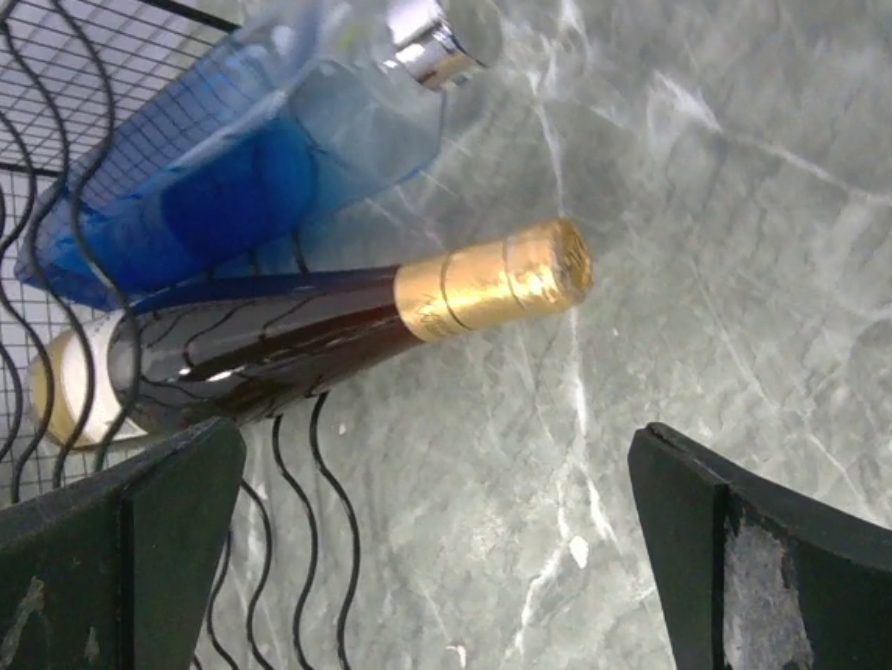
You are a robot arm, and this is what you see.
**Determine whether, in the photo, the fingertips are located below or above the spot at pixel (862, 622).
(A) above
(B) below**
(A)

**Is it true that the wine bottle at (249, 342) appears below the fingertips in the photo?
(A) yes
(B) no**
(B)

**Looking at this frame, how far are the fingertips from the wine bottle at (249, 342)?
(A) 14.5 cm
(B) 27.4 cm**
(A)

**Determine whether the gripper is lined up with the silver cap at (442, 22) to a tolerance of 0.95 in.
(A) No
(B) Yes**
(A)

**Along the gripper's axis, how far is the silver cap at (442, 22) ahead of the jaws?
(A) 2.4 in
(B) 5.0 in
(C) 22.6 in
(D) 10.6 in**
(B)

